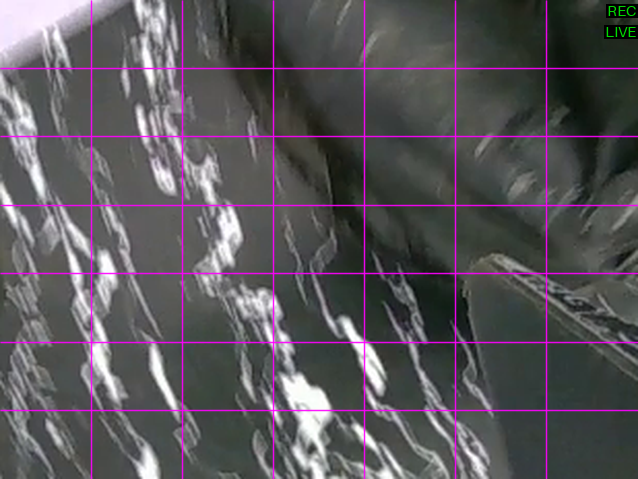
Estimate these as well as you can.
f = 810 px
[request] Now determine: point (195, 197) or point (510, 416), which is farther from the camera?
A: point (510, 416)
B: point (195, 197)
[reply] B
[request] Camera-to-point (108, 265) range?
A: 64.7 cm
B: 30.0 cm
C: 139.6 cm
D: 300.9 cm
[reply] A
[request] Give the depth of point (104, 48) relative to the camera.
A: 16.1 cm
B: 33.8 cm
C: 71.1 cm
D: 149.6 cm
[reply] C
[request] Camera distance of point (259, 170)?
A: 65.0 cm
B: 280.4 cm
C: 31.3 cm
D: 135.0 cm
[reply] A
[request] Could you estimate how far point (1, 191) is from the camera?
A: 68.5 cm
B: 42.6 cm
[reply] A
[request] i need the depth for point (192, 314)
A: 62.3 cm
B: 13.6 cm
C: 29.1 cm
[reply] A
